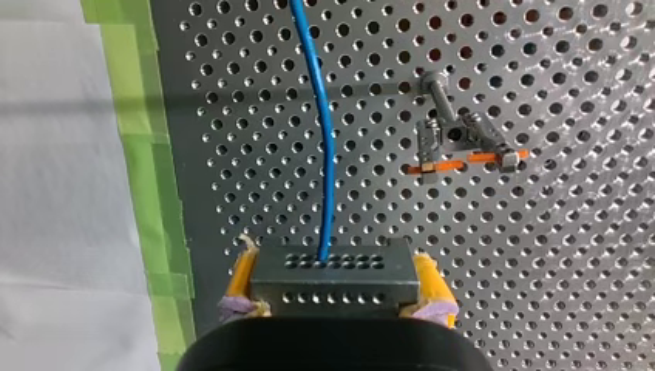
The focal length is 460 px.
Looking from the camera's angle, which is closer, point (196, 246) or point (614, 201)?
point (614, 201)

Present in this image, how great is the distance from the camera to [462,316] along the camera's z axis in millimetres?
392

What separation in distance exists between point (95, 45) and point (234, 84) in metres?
0.11

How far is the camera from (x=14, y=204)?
0.42 m

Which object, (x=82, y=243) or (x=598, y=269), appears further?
(x=82, y=243)

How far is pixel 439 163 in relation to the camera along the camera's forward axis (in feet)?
0.58

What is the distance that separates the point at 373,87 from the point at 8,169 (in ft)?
1.06

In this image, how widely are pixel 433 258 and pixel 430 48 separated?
0.539 ft

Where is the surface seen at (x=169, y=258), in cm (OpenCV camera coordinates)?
(-14.0, 5.3, 40.8)

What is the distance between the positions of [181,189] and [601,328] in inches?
14.17

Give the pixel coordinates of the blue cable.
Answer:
(328, 156)

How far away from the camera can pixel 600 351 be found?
38.9cm

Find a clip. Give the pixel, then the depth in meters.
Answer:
(451,139), 0.211 meters

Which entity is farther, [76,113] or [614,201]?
[76,113]

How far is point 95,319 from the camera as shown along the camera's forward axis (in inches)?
17.90

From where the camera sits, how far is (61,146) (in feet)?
1.26

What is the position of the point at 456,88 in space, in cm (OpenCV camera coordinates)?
(8.7, -7.5, 31.9)

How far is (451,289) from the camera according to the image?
38.3 centimetres

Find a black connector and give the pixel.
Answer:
(334, 283)

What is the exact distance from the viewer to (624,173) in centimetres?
33.0
